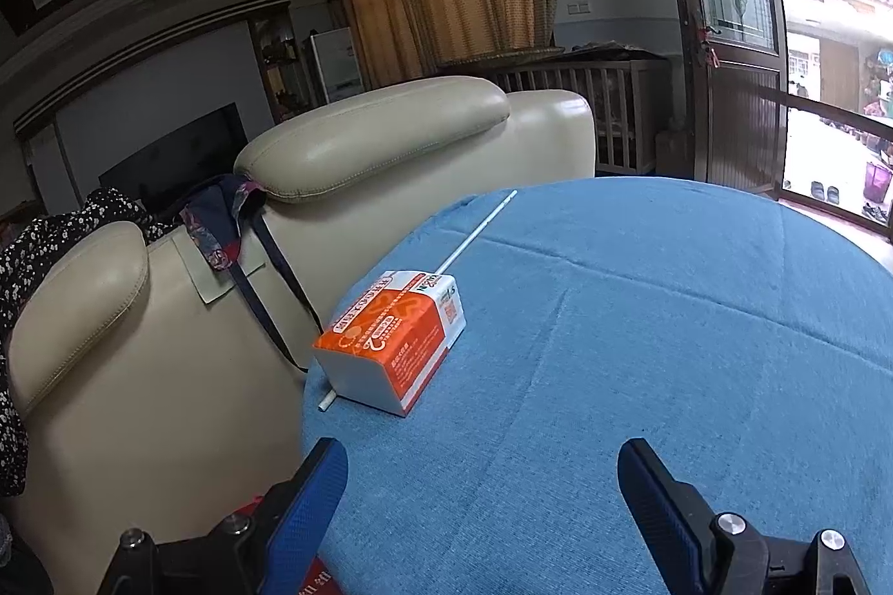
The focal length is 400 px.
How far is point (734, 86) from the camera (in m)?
1.36
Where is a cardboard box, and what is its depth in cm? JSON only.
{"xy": [382, 352], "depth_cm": 30.8}
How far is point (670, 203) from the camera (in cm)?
61.1
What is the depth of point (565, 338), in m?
0.39
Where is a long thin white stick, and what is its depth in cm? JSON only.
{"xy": [327, 399], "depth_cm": 37.0}
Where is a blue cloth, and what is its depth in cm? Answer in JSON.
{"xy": [711, 323], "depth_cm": 36.7}
